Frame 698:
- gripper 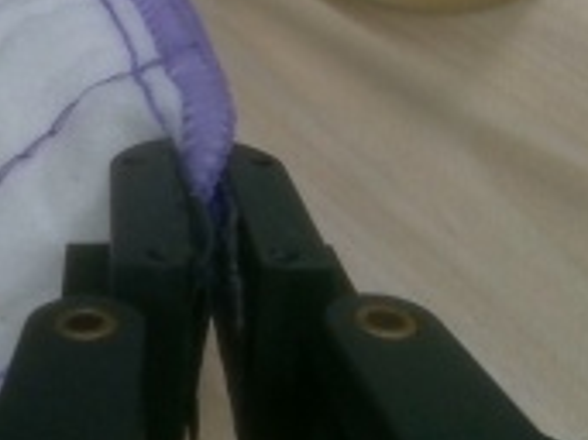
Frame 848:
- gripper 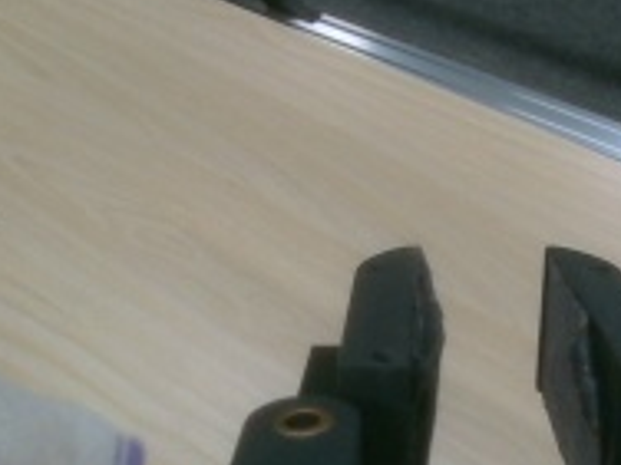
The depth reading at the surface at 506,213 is 0.353m.
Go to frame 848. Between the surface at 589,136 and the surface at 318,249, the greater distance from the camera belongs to the surface at 589,136.
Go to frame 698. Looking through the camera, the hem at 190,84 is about 0.106m away.
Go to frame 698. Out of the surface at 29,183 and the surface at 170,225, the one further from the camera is the surface at 29,183.
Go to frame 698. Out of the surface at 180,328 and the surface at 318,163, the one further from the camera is the surface at 318,163.
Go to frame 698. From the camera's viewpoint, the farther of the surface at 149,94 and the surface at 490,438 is the surface at 149,94.
